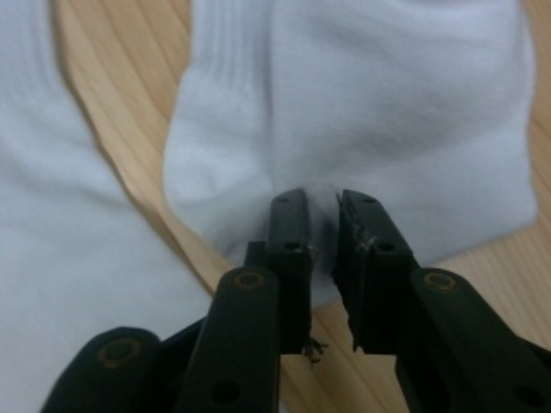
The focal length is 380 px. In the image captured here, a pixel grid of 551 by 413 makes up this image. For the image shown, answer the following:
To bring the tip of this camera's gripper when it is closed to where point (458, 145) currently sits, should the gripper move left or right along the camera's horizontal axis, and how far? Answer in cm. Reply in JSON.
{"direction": "right", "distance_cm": 3.7}

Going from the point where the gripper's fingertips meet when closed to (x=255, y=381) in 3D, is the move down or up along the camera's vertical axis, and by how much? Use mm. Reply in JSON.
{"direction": "down", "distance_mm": 17}

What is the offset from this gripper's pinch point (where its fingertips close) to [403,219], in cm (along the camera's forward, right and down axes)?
(-1.4, 2.2, -0.3)

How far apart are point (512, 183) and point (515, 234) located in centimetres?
1.7

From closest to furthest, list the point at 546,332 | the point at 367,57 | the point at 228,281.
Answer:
the point at 228,281
the point at 367,57
the point at 546,332

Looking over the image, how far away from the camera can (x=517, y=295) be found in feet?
0.400

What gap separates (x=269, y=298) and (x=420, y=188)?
55 mm

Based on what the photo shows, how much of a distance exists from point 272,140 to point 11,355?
3.76 inches

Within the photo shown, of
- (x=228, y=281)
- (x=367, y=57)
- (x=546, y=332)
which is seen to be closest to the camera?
(x=228, y=281)

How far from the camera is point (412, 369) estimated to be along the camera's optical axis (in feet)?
0.224

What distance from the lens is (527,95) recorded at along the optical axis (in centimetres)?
12.0

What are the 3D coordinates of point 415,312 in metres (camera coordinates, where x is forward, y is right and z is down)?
(0.067, 0.026, 0.019)

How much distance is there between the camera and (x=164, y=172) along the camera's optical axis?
11.2cm

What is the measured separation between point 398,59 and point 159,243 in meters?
0.083

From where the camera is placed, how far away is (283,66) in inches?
3.72

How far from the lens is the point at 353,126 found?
96 mm

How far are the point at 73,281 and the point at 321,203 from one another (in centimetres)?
7.4

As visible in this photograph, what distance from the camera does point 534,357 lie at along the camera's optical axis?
5.2 centimetres

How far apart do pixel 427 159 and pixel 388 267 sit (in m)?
0.040

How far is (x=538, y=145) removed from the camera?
12.2 centimetres

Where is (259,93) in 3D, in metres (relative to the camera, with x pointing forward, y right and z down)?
(0.097, -0.004, -0.029)

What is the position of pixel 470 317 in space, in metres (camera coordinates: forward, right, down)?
(0.060, 0.032, 0.018)

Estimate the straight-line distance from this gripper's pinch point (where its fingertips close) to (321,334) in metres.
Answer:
0.034

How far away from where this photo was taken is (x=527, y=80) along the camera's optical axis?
120 mm

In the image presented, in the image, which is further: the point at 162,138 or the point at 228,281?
the point at 162,138

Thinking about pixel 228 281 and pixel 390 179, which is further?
pixel 390 179
